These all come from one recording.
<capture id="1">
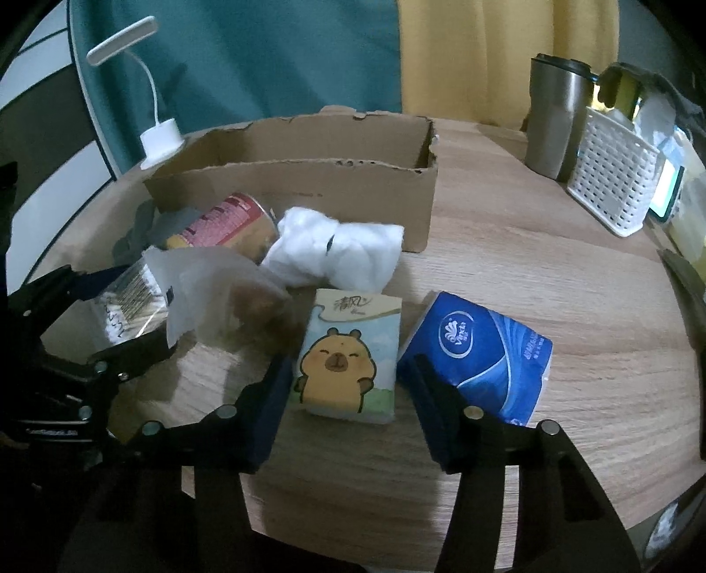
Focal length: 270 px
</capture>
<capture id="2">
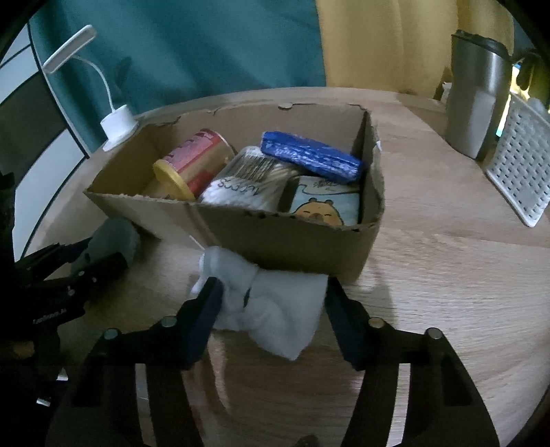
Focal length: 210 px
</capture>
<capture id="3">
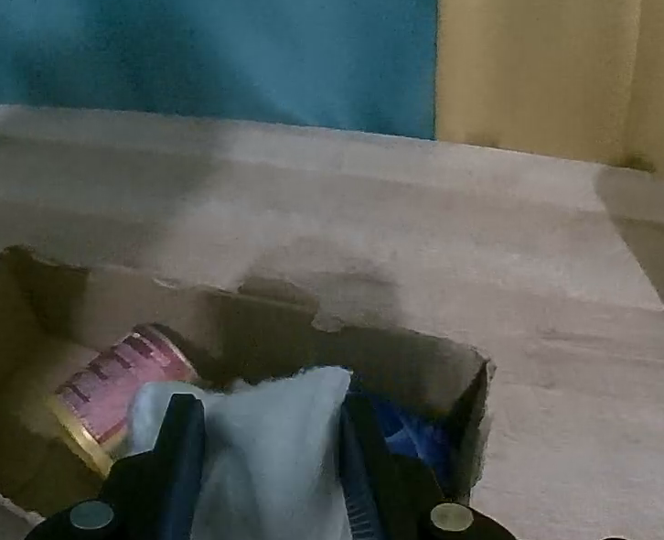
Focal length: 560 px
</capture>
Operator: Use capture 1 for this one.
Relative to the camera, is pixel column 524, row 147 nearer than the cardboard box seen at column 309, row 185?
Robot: No.
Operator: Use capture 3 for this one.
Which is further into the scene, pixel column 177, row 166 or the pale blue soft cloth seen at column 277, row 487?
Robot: Pixel column 177, row 166.
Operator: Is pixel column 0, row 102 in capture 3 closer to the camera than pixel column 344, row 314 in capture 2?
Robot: No.
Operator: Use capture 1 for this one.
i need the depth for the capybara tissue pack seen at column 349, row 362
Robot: 0.116 m.
